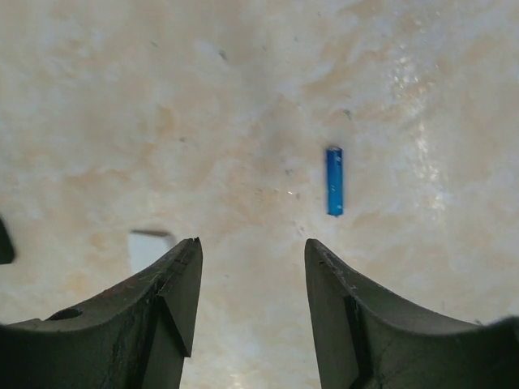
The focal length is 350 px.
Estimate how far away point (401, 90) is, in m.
0.20
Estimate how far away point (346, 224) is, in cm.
23.6
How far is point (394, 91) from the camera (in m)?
0.21
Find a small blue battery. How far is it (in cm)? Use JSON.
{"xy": [334, 153], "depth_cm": 21.9}
